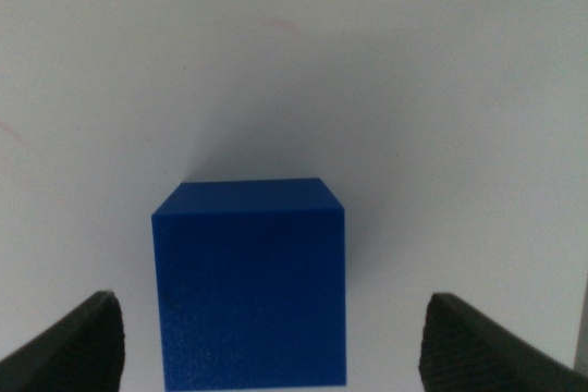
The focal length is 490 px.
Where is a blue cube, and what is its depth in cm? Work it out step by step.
Pixel: (248, 284)
Opposite edges: (156, 287), (344, 281)
Size in the image = √((344 − 156)² + (287 − 281)²) = 188 px
Physical size ≈ 5.2 cm
Distance from the camera = focal length × physical size ÷ size in the image = 490 × 5.2 ÷ 188 = 13.6 cm
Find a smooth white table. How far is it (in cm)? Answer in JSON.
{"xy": [32, 131], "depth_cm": 17.5}
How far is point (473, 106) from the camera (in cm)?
17.2
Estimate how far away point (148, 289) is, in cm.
18.6
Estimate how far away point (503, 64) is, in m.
0.170
